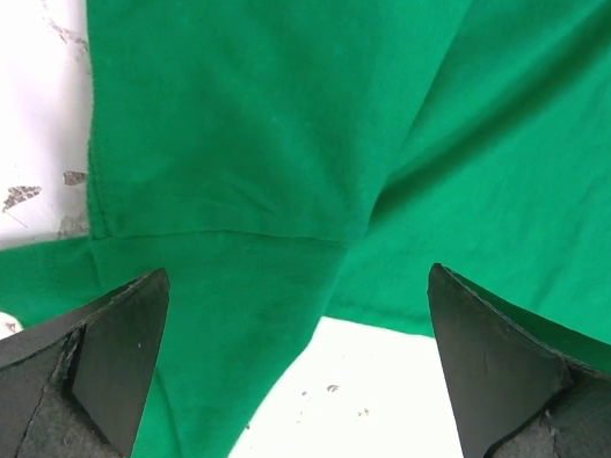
Measured from the fingertips, the deep green t-shirt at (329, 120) is 7cm away.
